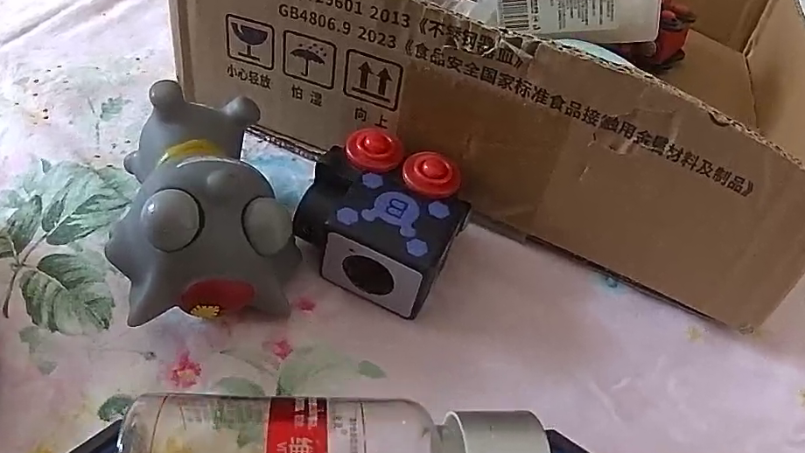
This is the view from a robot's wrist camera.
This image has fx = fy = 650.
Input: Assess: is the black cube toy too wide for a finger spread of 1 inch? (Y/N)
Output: Y
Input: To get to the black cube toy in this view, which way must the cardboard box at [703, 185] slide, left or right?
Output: Left
